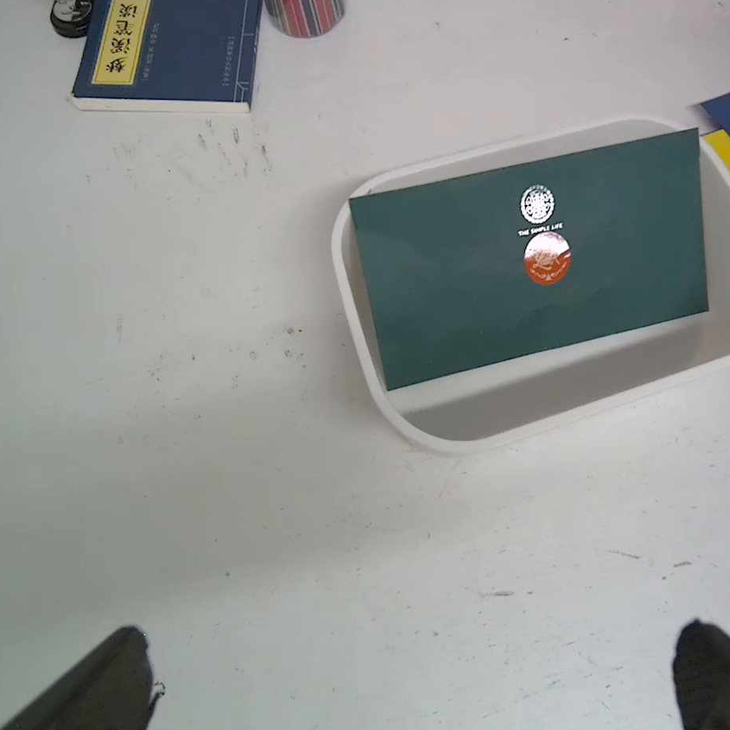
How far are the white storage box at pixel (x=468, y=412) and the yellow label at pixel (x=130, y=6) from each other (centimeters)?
I'd say 41 centimeters.

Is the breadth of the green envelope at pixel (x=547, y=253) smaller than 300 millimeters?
yes

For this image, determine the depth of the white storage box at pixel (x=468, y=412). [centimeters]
Maybe 33 centimeters.

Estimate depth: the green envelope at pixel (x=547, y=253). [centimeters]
That's 31 centimeters.

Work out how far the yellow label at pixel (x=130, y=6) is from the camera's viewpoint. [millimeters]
I'd say 427 millimeters.

